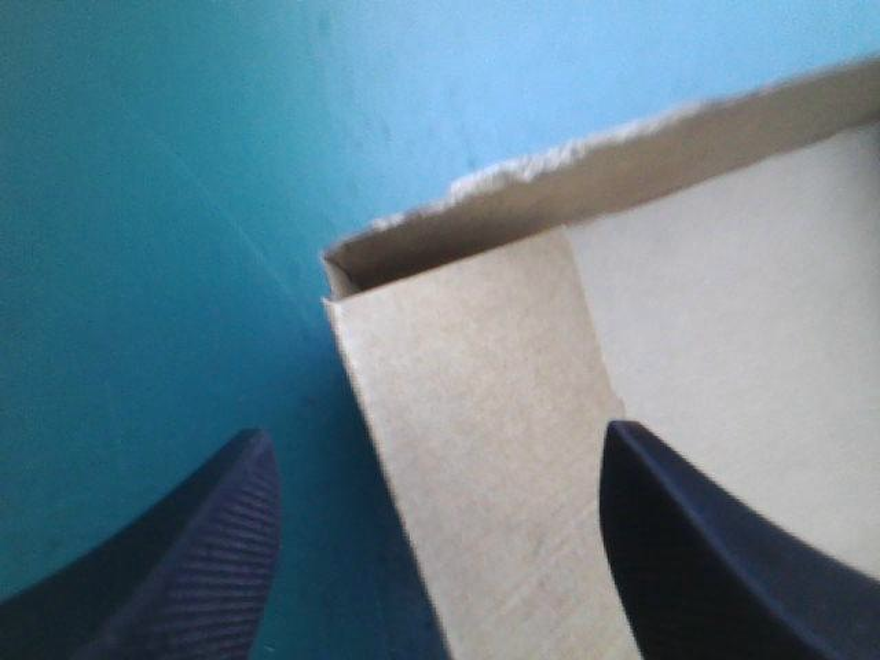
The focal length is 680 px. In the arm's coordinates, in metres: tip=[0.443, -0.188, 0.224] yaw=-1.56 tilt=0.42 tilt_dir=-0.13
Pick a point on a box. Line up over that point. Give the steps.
Box: at (670, 274)
Spot straight below the gripper: (414, 398)
Error right in the image ≈ 0.101 m
Error up in the image ≈ 0.046 m
Image right, in the arm's axes = (cos(yaw), sin(yaw)) = (cos(-1.56), sin(-1.56)) = (0.011, -1.000)
Image up, in the arm's axes = (-sin(yaw), cos(yaw)) = (1.000, 0.011)
Move = error right × image right + error up × image up = 0.101 × (0.011, -1.000) + 0.046 × (1.000, 0.011) = (0.047, -0.100) m
Goal = tip + move = (0.443, -0.188) + (0.047, -0.100) = (0.490, -0.288) m
Distance to move = √(0.047² + (-0.100)²) = 0.110 m
Lined up before the move (within 0.02 m)? 0.110 ≥ 0.02, so no
